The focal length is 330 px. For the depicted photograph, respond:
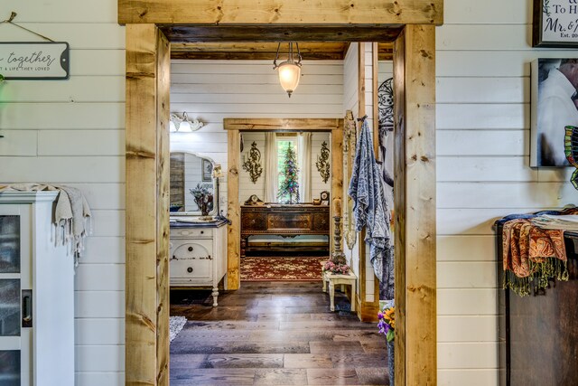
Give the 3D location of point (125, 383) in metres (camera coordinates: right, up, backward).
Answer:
(-0.74, -0.87, -1.51)

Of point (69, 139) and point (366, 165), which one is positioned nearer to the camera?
point (69, 139)

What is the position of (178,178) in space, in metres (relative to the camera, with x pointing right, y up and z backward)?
(-1.41, 0.18, -4.24)

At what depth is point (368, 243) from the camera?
3.12 metres

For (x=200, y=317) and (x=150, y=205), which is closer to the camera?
(x=150, y=205)

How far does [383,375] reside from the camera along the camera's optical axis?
2217 mm

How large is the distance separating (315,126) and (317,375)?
9.42 ft

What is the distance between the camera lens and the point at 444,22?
5.09 ft

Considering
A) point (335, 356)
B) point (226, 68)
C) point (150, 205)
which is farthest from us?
point (226, 68)

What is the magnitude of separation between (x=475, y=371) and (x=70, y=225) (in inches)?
77.8

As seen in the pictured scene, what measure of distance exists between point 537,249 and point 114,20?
2.04 metres

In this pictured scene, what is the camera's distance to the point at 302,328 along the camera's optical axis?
9.79 feet

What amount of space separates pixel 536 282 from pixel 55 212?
199 cm

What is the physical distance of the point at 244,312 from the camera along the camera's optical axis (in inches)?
135

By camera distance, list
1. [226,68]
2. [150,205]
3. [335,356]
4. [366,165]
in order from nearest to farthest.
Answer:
[150,205] → [335,356] → [366,165] → [226,68]

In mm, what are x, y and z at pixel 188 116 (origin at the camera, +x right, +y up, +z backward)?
(-1280, 976, -4215)

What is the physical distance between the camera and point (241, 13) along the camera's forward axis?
152 centimetres

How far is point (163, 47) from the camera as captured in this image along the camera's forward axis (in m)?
1.61

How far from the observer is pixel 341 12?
4.98ft

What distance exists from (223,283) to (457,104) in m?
3.51

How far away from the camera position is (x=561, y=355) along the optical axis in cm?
119

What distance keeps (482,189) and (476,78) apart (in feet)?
1.72

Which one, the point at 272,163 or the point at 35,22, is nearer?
the point at 35,22
